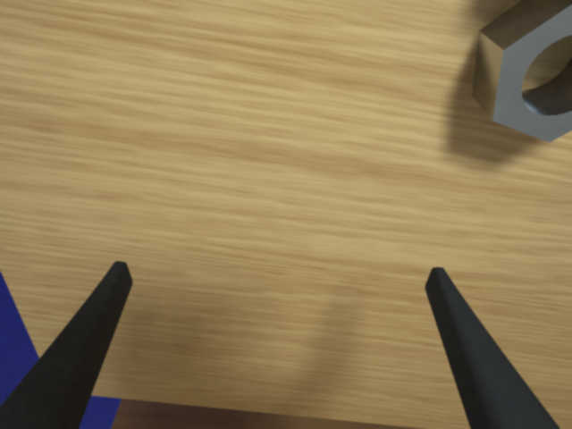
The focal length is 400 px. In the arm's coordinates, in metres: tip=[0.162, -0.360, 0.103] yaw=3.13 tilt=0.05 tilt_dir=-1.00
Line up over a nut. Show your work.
Nut: at (510, 63)
Spot straight below the gripper: (285, 175)
Offset right in the picture ≈ 0.064 m
Offset up in the picture ≈ 0.056 m
Picture right, in the arm's axes = (cos(yaw), sin(yaw)) = (cos(3.13), sin(3.13)) = (-1.000, 0.012)
Picture up, in the arm's axes = (-sin(yaw), cos(yaw)) = (-0.012, -1.000)
Move = offset right × picture right + offset up × picture up = 0.064 × (-1.000, 0.012) + 0.056 × (-0.012, -1.000) = (-0.065, -0.055) m
New position = tip + move = (0.162, -0.360) + (-0.065, -0.055) = (0.097, -0.415) m
Length of the move = √((-0.065)² + (-0.055)²) = 0.085 m
Lined up before the move (within 0.02 m)? 0.085 ≥ 0.02, so no
